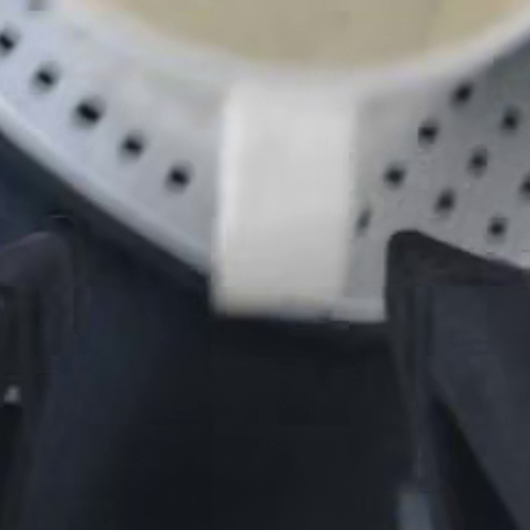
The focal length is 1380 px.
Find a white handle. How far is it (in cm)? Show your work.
Location: (285, 218)
Opposite edges: (220, 197), (354, 206)
Apparent span = √((354 − 220)² + (206 − 197)²) = 134 px
Actual span ≈ 1.4 cm
Distance from the camera = focal length × actual span ÷ apparent span = 1380 × 1.4 ÷ 134 = 14.4 cm
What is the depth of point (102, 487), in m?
0.250
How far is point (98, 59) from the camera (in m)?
0.221
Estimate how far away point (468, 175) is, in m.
0.222
